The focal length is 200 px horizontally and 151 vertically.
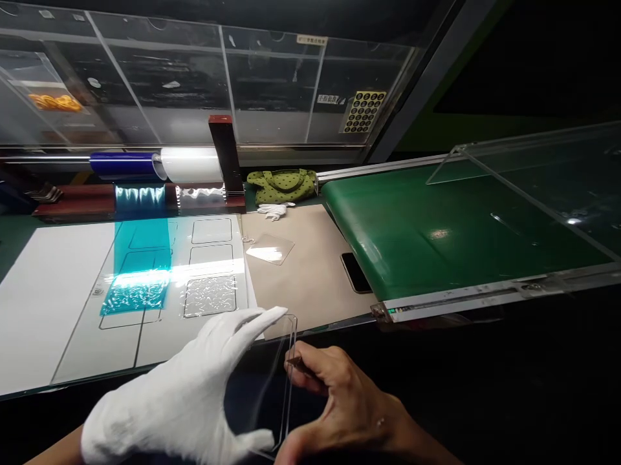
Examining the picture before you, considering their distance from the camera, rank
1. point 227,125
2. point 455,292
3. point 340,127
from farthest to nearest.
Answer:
1. point 340,127
2. point 227,125
3. point 455,292

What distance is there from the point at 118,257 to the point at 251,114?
616 mm

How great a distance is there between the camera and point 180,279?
18.94 inches

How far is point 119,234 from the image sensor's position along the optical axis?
0.50 m

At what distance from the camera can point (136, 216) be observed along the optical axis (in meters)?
0.52

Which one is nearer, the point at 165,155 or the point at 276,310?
the point at 276,310

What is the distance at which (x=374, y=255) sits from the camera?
41.9 centimetres

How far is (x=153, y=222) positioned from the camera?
50.8 cm

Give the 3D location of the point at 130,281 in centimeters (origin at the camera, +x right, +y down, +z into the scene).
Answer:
(-44.5, 16.1, 45.9)

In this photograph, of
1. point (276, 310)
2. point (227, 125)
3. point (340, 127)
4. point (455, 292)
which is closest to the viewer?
point (276, 310)

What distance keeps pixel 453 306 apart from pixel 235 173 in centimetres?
63.2

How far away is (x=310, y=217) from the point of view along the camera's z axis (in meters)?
0.71

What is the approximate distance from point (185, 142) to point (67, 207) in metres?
0.43

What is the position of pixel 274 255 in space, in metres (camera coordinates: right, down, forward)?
(-0.106, 0.090, 0.575)

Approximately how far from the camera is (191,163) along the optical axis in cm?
47.4

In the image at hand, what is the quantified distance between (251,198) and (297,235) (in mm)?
253

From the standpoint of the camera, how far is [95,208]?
0.53 meters

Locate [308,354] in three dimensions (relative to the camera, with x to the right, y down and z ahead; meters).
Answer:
(-0.002, 0.139, 0.172)

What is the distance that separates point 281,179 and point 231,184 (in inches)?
8.28

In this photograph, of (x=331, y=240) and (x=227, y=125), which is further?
(x=331, y=240)

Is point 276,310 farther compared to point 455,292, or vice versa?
point 455,292

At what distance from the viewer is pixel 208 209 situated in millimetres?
547

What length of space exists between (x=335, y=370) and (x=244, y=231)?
0.53 meters
